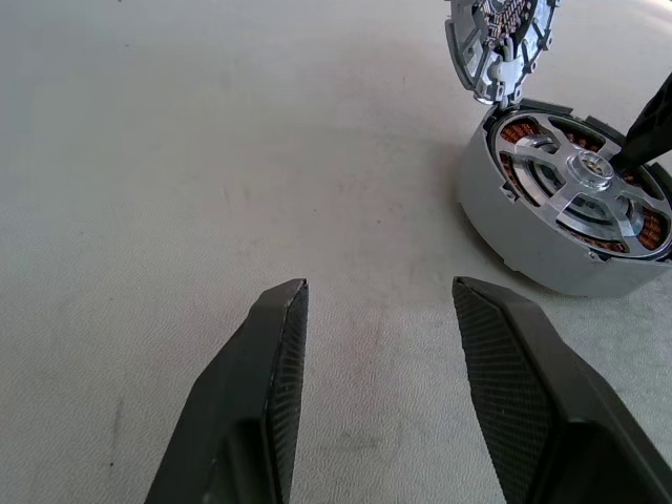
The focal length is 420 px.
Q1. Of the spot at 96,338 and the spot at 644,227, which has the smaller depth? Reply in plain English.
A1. The nearer to the camera, of the spot at 96,338 and the spot at 644,227, is the spot at 96,338.

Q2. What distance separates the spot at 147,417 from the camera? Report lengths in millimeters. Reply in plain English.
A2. Relative to the camera, the spot at 147,417 sits at a depth of 104 mm.

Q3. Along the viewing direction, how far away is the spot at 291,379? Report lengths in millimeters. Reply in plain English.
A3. From the lens, the spot at 291,379 is about 79 mm away.

